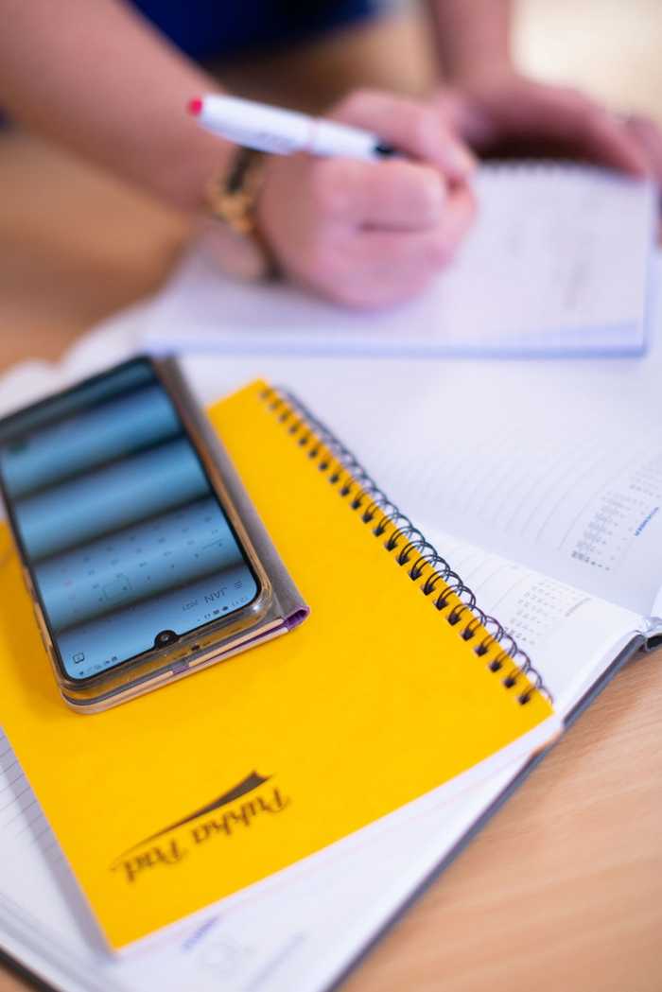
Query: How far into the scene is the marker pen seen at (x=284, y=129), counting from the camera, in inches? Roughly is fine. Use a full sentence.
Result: The distance between the camera and the marker pen seen at (x=284, y=129) comes out to 26 in.
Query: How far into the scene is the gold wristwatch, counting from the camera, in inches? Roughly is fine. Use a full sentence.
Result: The distance between the camera and the gold wristwatch comes out to 28 in.
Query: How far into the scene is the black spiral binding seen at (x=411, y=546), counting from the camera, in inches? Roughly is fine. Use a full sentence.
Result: The distance between the camera and the black spiral binding seen at (x=411, y=546) comes out to 22 in.
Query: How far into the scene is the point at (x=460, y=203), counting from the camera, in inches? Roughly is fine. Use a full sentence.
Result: The distance between the camera and the point at (x=460, y=203) comes out to 27 in.
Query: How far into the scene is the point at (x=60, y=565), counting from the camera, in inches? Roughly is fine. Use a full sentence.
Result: The distance between the camera and the point at (x=60, y=565) comes out to 22 in.
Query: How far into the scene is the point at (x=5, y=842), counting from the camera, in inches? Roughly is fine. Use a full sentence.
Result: The distance between the camera and the point at (x=5, y=842) comes out to 20 in.
